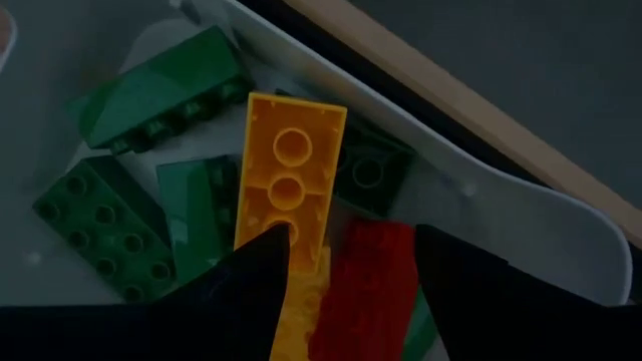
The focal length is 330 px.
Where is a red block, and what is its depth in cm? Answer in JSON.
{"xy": [376, 271], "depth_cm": 12.9}
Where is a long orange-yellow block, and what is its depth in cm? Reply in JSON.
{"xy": [286, 164], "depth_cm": 10.9}
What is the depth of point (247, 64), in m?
0.143
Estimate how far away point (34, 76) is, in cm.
10.5
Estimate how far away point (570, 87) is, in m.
0.163
